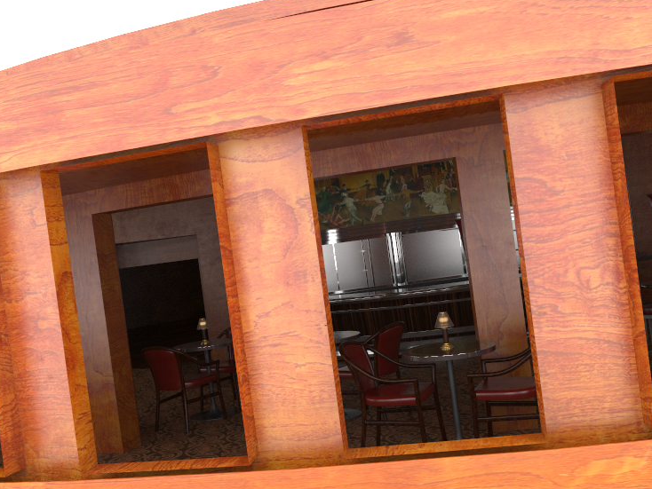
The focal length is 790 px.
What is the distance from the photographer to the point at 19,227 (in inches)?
151

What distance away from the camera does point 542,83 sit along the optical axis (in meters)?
3.41

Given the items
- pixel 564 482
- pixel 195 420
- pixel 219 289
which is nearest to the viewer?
pixel 564 482

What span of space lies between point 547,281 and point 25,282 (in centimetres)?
247

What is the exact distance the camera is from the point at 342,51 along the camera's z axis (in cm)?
328

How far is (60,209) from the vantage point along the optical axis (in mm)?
3746

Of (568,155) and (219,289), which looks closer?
(568,155)

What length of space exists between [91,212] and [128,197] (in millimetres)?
400

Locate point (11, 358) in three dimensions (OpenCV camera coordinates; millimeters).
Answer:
(-1585, 574, 3876)

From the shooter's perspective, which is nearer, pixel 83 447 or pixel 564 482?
pixel 564 482

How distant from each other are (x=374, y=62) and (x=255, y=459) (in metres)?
1.84

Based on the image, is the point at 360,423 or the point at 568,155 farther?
the point at 360,423

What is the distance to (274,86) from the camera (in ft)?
10.9

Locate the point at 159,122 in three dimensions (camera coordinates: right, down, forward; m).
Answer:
(-0.73, -0.54, 3.42)

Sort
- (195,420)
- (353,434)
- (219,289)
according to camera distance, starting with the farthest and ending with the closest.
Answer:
(219,289) > (195,420) > (353,434)

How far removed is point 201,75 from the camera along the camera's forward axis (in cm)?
337

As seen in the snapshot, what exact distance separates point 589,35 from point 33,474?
327 cm

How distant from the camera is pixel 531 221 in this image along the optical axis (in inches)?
134

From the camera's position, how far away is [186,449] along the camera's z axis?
6.44 metres

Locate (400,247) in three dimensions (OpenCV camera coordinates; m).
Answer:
(1.43, 0.05, 15.40)

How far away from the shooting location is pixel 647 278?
15.4 metres

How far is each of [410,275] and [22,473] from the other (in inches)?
479

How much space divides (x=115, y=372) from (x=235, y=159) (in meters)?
3.65
